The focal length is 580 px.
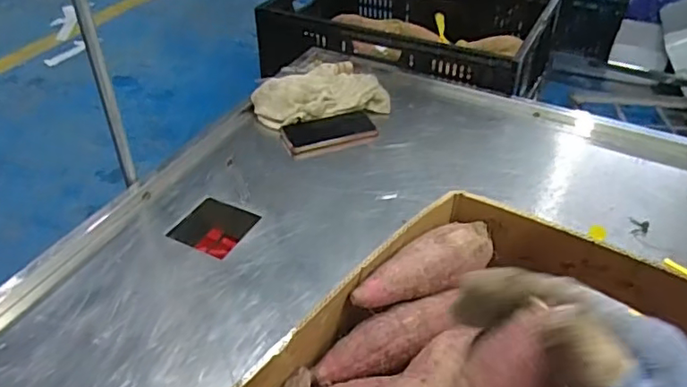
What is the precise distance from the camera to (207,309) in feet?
2.34

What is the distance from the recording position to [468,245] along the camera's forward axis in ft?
1.75

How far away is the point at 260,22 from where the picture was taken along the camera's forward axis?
126.3 centimetres

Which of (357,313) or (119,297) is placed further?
(119,297)

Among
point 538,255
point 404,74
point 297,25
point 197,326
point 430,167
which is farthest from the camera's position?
point 297,25

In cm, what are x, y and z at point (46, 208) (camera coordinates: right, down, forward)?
(-105.2, 5.2, 204.0)

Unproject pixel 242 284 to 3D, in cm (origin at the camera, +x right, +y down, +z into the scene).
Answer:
(-12.9, 11.6, 73.8)

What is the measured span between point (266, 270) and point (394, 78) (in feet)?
1.73

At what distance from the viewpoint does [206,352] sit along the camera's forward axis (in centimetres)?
66.9

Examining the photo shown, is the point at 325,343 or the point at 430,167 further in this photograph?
the point at 430,167

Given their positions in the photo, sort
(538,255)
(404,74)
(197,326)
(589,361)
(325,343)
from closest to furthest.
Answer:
(589,361) → (325,343) → (538,255) → (197,326) → (404,74)

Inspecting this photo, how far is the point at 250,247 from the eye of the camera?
0.80m

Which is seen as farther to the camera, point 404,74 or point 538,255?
point 404,74

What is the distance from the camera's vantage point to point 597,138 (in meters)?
1.03

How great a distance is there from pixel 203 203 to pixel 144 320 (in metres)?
0.21

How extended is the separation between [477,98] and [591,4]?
5.666 ft

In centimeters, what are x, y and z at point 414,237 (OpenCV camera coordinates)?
(6.6, 4.1, 53.9)

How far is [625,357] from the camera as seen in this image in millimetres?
205

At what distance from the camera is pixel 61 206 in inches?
79.28

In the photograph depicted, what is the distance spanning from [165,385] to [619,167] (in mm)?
765

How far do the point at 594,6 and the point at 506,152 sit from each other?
5.989ft

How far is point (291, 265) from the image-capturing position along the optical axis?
2.534 ft

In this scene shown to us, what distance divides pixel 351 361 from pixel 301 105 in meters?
0.60
